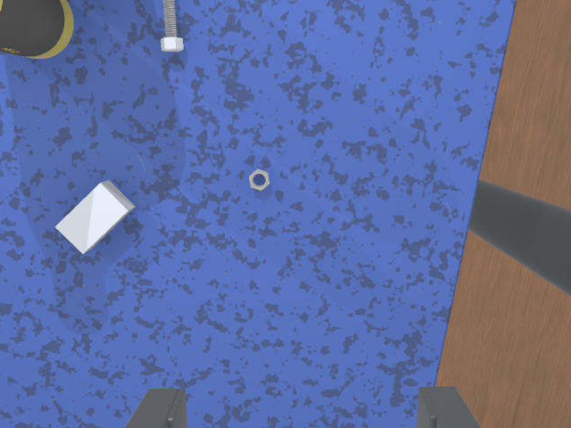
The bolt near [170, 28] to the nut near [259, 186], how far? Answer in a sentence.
The Euclidean distance from the bolt near [170, 28] to the nut near [259, 186] measures 11.7 cm.
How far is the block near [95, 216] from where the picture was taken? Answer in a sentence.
The range from the camera to the block near [95, 216] is 37.4 cm.
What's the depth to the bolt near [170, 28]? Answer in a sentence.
The bolt near [170, 28] is at a depth of 36.0 cm.
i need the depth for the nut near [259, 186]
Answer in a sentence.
The distance from the camera to the nut near [259, 186] is 38.0 cm.
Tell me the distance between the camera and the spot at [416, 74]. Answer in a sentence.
The spot at [416, 74] has a depth from the camera of 37.2 cm.
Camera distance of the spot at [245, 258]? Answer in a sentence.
Looking through the camera, the spot at [245, 258] is about 39.6 cm away.
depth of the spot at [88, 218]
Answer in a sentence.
The depth of the spot at [88, 218] is 37.5 cm.
